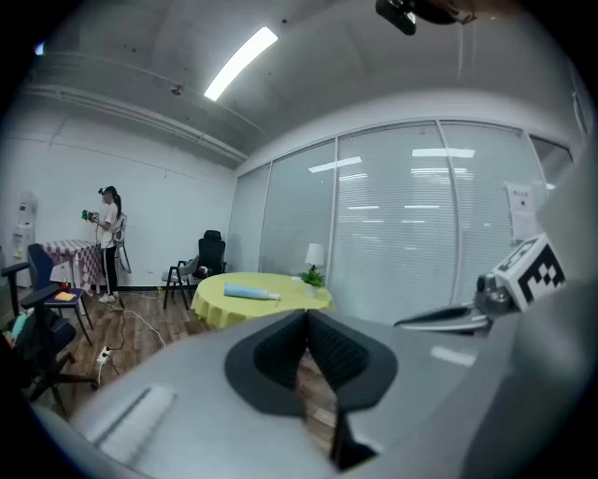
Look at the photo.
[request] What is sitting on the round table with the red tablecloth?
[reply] The round table's cloth is yellow, not red; a light blue object, a white lamp and a green plant are on it.
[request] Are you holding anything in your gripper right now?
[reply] No, my gripper doesn't appear to be holding anything.
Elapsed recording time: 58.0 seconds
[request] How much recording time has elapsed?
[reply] The elapsed recording time is 58.0 seconds.
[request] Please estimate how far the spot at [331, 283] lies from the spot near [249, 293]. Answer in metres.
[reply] 0.82
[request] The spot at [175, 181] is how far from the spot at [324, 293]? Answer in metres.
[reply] 3.00
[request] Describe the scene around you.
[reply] I'm in an office-like room with a wooden floor, white walls and large glass panels with blinds. A round table with a cloth stands ahead, with chairs nearby, and a person stands at the left by a checkered-cloth table. My dark gripper fingers are in the foreground.
